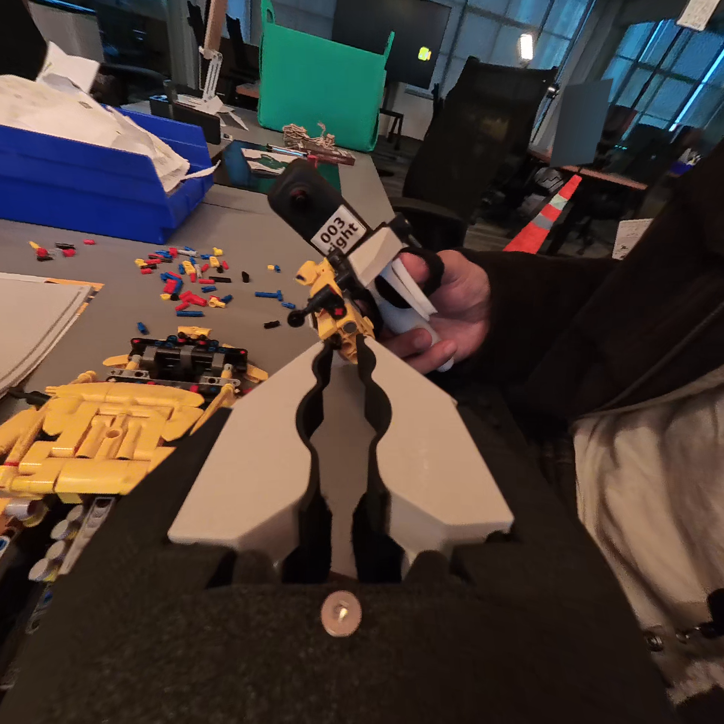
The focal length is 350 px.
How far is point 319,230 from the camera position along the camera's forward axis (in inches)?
11.30

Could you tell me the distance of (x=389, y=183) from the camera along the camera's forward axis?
13.754 feet

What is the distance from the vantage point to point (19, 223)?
39.4 centimetres

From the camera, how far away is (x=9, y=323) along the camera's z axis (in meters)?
0.275

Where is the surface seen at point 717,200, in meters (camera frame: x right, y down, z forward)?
(0.216, -0.098, 0.222)

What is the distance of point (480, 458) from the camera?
3.16 inches

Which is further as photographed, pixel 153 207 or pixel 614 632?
pixel 153 207

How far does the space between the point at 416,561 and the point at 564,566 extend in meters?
0.025

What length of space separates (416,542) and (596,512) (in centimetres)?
30.4

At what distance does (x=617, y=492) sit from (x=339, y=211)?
31.6cm

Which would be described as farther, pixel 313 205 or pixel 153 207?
pixel 153 207

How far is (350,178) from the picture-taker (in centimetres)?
91.9

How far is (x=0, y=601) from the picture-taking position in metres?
0.131

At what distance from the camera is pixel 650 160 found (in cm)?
331.0

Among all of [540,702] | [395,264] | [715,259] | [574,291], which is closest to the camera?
[540,702]

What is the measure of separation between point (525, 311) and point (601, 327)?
5.9cm

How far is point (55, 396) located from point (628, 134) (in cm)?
557.4

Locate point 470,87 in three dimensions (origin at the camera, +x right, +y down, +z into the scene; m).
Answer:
(0.351, -0.893, 1.169)

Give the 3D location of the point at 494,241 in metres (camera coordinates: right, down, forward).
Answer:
(1.189, -1.087, 3.216)

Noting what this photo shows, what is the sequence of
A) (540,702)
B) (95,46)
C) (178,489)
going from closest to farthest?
1. (540,702)
2. (178,489)
3. (95,46)

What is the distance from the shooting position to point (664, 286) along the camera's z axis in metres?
0.252

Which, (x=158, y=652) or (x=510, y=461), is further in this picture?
(x=510, y=461)

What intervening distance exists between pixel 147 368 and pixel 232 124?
120.3cm
